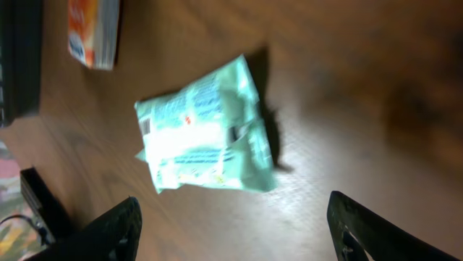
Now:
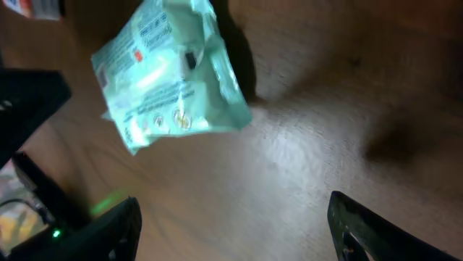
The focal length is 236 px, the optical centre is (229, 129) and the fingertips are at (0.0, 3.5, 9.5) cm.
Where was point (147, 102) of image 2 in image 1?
[186, 156]
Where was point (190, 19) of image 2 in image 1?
[236, 102]
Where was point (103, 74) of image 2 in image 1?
[148, 124]
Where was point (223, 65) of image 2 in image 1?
[258, 140]
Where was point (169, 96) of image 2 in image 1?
[210, 156]
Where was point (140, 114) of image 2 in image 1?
[177, 164]
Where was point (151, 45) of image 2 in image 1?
[202, 115]
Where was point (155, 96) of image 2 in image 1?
[196, 154]
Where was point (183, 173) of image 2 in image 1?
[202, 216]
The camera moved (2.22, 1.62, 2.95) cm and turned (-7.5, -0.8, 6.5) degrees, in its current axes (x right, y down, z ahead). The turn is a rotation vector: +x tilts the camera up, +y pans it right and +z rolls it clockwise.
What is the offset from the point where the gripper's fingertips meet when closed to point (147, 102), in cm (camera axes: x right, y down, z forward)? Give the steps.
Match in image 1: (186, 156)
Lens distortion: small
With the camera's turn undone = (186, 156) rotated by (7.5, 0.8, -6.5) degrees = (191, 129)
Shift in x = 191 − 147 = 44 px
Pixels from centre = 191 − 229 = -38 px
Depth = (focal length × move right − pixels from centre × move ahead) / shift = (236 × 2.22 − (-38) × 2.95) / 44 = (523.92 − (-112.1)) / 44 = 636.02 / 44 = 14.5 cm
Right of the camera = (x − centre x) × depth / focal length = (147 − 229) × 14.5 / 236 = -5.0 cm
Down from the camera = (y − centre y) × depth / focal length = (102 − 129) × 14.5 / 236 = -1.7 cm
From the fingertips = (right, down, depth) − fingertips = (-5.0, -1.7, 14.5) − (0.0, 3.5, 9.5) = (-5.0, -5.2, 5.0) cm
Between the fingers? no
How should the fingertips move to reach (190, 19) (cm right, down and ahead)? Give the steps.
Match in image 1: (236, 102)
Lens distortion: small
With the camera's turn undone = (236, 102) rotated by (7.5, 0.8, -6.5) degrees = (235, 69)
Shift in y = 69 − 19 = 50 px
Pixels from centre = 69 − 129 = -60 px
Depth = (focal length × move down − pixels from centre × move ahead) / shift = (236 × 1.62 − (-60) × 2.95) / 50 = (382.32 − (-177)) / 50 = 559.32 / 50 = 11.2 cm
Right of the camera = (x − centre x) × depth / focal length = (190 − 229) × 11.2 / 236 = -1.9 cm
Down from the camera = (y − centre y) × depth / focal length = (19 − 129) × 11.2 / 236 = -5.2 cm
From the fingertips = (right, down, depth) − fingertips = (-1.9, -5.2, 11.2) − (0.0, 3.5, 9.5) = (-1.9, -8.7, 1.7) cm
Between the fingers? no
